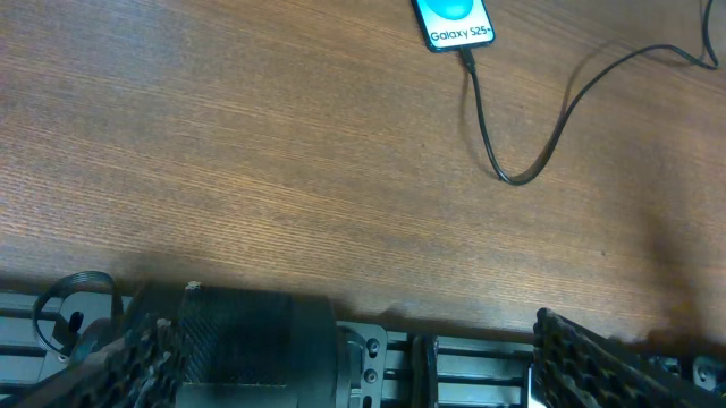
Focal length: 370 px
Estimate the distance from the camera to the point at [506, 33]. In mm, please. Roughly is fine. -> 381 mm
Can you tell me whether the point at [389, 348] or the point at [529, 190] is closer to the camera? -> The point at [389, 348]
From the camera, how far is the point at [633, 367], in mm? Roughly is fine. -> 65 mm
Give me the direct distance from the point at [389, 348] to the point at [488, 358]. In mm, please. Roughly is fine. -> 90 mm
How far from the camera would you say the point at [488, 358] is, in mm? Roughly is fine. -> 306 mm
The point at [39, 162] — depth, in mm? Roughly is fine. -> 243 mm
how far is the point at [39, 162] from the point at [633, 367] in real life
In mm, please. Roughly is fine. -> 324 mm
